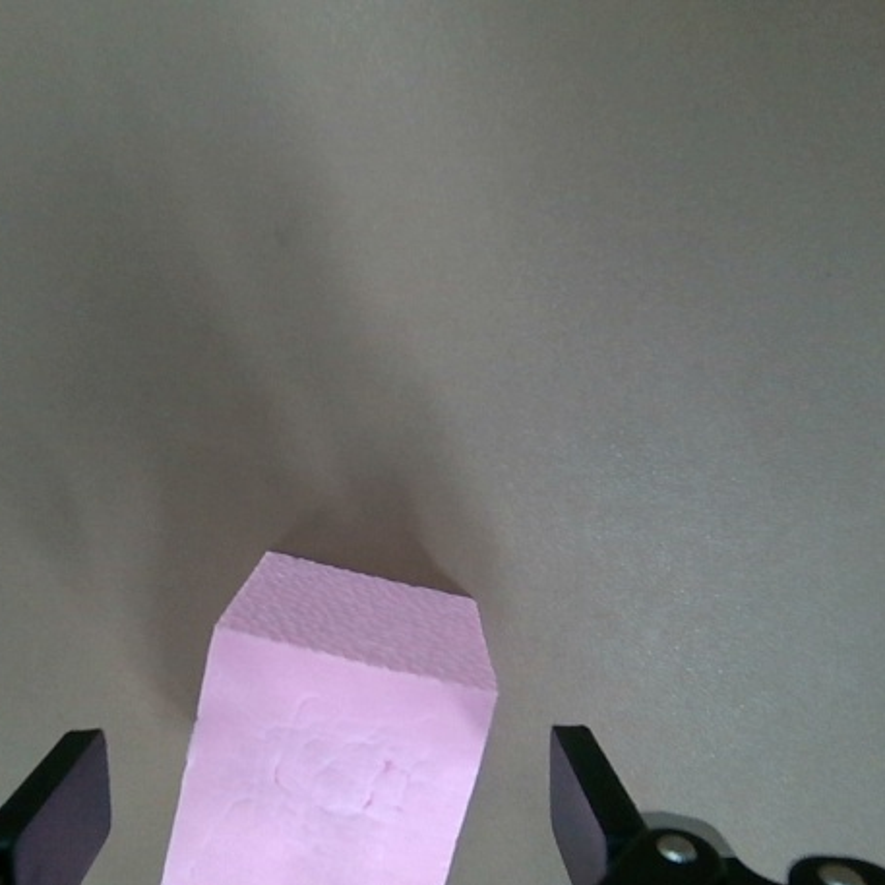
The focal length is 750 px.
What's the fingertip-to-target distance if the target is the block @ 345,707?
roughly 1.8 centimeters
